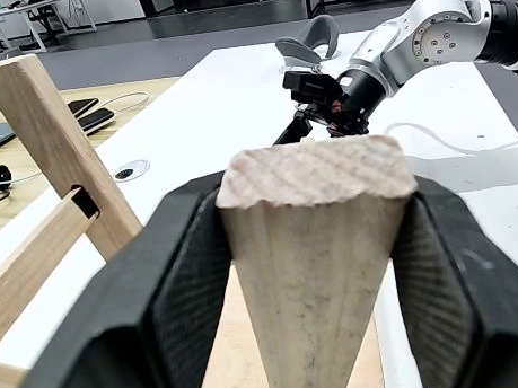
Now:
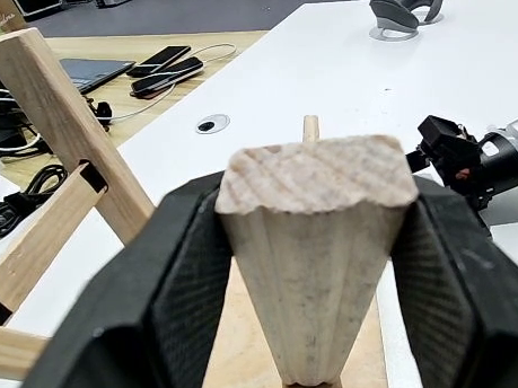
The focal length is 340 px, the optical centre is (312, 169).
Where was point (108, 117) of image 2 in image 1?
[8, 181]
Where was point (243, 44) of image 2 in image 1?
[155, 91]
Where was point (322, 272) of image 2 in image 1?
moved
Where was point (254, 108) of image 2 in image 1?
[174, 150]
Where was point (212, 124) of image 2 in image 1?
[131, 171]
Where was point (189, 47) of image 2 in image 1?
[96, 100]
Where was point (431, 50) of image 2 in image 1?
hidden
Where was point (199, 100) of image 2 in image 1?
[113, 149]
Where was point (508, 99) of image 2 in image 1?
[402, 115]
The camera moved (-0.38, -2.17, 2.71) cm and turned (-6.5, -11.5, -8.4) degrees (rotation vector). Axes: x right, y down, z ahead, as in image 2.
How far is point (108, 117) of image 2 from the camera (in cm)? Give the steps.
In image 1: (8, 181)
Lens distortion: small
Corrected for the turn = (8, 181) rotated by (6.5, 11.5, 8.4) degrees = (115, 109)
Parallax in y = 109 - 117 = -8 px, too small to triangulate
Estimated depth ≈ 62.7 cm
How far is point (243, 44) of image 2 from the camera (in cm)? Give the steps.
In image 1: (155, 91)
Lens distortion: small
Corrected for the turn = (155, 91) rotated by (6.5, 11.5, 8.4) degrees = (243, 39)
Parallax in y = 39 - 44 = -5 px, too small to triangulate
Estimated depth ≈ 85.6 cm
